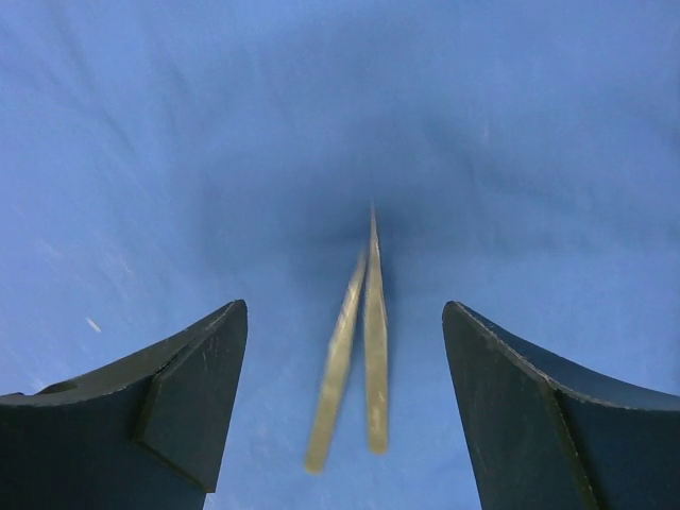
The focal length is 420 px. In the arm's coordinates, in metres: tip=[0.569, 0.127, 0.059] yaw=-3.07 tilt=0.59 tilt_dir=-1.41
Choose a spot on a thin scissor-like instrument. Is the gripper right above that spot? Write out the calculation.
Thin scissor-like instrument: pixel (369, 265)
Where the gripper would land: (350, 278)
Error right in the image ≈ 0.008 m
Error up in the image ≈ 0.006 m
Image right, in the arm's axes = (cos(yaw), sin(yaw)) = (cos(-3.07), sin(-3.07)) = (-0.997, -0.072)
Image up, in the arm's axes = (-sin(yaw), cos(yaw)) = (0.072, -0.997)
Move = error right × image right + error up × image up = 0.008 × (-0.997, -0.072) + 0.006 × (0.072, -0.997) = (-0.008, -0.007) m
Target = tip + move = (0.569, 0.127) + (-0.008, -0.007) = (0.561, 0.120) m
Distance to move = √((-0.008)² + (-0.007)²) = 0.011 m
Lined up (within 0.02 m)? 0.011 < 0.02, so yes
